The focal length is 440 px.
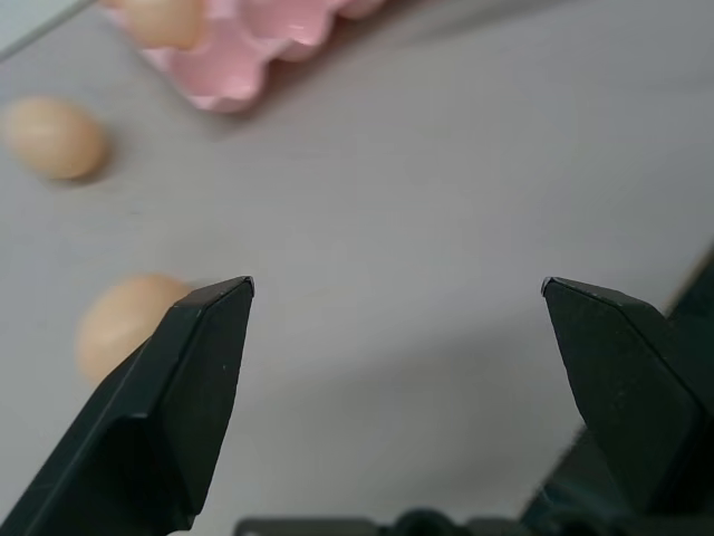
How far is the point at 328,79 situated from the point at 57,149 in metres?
0.142

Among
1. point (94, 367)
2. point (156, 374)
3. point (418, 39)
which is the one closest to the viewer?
point (156, 374)

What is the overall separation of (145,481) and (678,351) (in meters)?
0.081

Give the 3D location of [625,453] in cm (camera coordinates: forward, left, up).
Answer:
(7.3, -4.5, -3.1)

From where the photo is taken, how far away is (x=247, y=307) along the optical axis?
0.314ft

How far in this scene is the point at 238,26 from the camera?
22.6 cm

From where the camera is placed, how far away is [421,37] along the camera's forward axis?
25.2cm

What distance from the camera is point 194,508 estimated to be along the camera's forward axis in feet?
0.222

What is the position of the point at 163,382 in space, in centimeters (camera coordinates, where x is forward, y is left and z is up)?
(6.0, 2.7, -1.6)

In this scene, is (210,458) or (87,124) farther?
(87,124)

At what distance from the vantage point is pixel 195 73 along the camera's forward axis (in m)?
0.230

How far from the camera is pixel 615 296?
3.29 inches

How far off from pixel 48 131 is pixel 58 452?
207mm

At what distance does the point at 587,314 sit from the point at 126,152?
9.47 inches

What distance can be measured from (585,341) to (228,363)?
0.070 m

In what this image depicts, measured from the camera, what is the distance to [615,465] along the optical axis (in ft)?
0.248

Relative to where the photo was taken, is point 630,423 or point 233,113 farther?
point 233,113

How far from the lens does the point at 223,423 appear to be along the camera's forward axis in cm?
8.0

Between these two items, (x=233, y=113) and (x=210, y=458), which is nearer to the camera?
(x=210, y=458)

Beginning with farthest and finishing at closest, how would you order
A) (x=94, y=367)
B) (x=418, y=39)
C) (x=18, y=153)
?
(x=418, y=39) > (x=18, y=153) > (x=94, y=367)

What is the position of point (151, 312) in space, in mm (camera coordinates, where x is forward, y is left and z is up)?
(167, 79, -16)

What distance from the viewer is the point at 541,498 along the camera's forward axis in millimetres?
144

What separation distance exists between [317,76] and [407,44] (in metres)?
0.056
